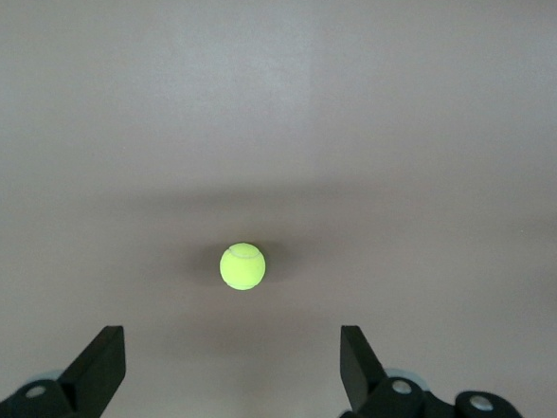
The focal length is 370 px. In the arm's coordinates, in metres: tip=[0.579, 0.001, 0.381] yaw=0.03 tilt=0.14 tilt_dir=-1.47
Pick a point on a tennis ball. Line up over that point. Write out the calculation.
Tennis ball: pixel (242, 262)
Going straight down, the gripper lands at: (246, 181)
Gap right in the picture ≈ -0.008 m
Gap up in the picture ≈ -0.095 m
Picture right, in the arm's axes = (cos(yaw), sin(yaw)) = (cos(0.03), sin(0.03)) = (1.000, 0.030)
Picture up, in the arm's axes = (-sin(yaw), cos(yaw)) = (-0.030, 1.000)
Move = gap right · picture right + gap up · picture up = -0.008 · (1.000, 0.030) + (-0.095) · (-0.030, 1.000) = (-0.005, -0.095) m
New position = tip + move = (0.579, 0.001) + (-0.005, -0.095) = (0.574, -0.094) m
Length of the move = √((-0.005)² + (-0.095)²) = 0.095 m
Lined up before the move (within 0.02 m)? 0.095 ≥ 0.02, so no
